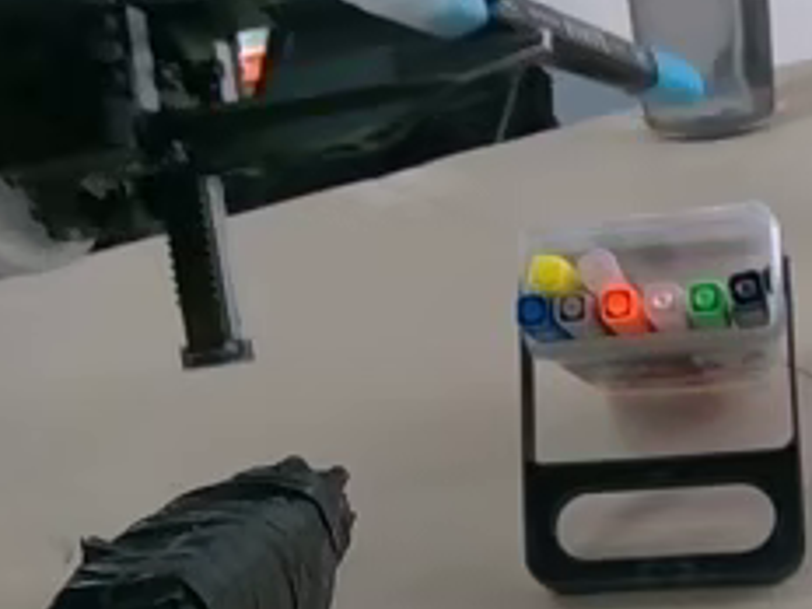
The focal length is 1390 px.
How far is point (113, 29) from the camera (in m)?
0.251
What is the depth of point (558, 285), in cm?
36.1
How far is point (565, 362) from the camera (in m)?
0.377
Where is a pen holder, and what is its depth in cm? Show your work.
Pixel: (659, 309)
Edge pixels: (647, 217), (668, 587)
Size in the image = √((668 - 647)² + (587 - 217)²) = 371 px
Real size ≈ 10.0 cm
Depth = focal length · real size / size in the image = 1390 · 10.0 / 371 = 37.5 cm
